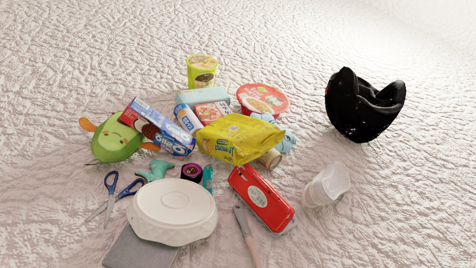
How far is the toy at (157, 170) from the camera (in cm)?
88.2
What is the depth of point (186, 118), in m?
1.026
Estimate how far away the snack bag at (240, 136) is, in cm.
93.7
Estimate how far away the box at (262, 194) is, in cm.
86.1
